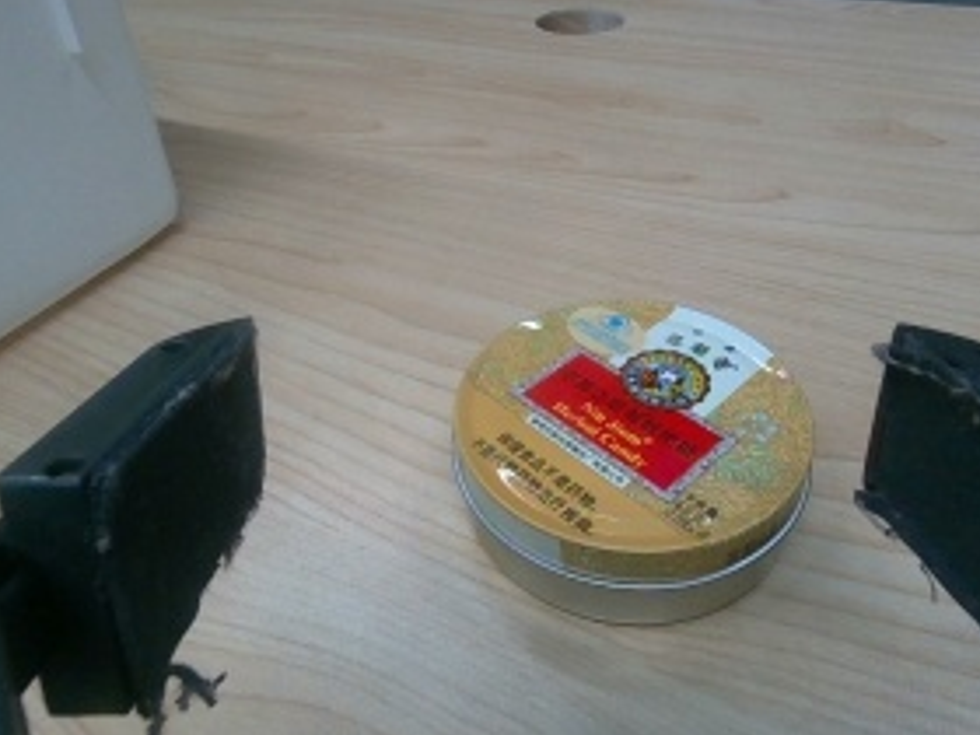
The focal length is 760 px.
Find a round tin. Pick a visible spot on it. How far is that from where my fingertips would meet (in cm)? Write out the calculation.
Where the fingertips would meet: pixel (548, 372), depth ≈ 11.2 cm
Round tin: pixel (631, 411), depth ≈ 15.1 cm
Forward = object depth - fingertip depth = 15.1 - 11.2 = 3.9 cm
Right of the fingertips ≈ 2.0 cm
Down from the fingertips ≈ 1.0 cm
Total distance = √(forward² + right² + down²) = √(3.9² + 2.0² + 1.0²) = 4.5 cm
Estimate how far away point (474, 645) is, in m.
0.14
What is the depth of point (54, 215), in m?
0.22
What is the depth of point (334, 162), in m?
0.30
